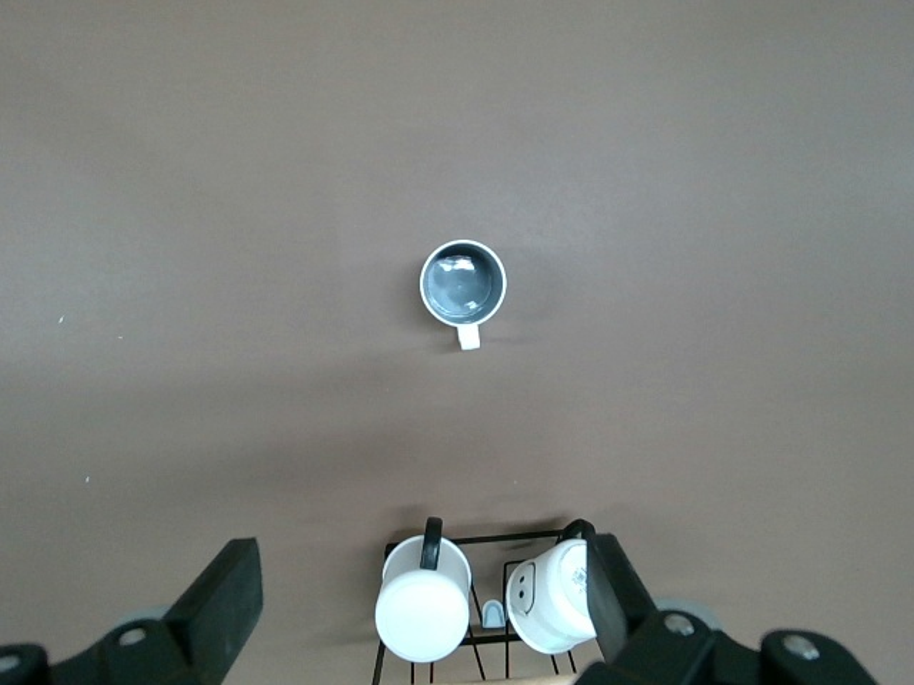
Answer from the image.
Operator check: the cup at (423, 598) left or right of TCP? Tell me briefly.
left
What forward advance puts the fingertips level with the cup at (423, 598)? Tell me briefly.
Still 0.309 m.
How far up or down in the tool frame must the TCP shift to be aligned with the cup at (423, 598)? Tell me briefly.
You'd move 0.206 m down.
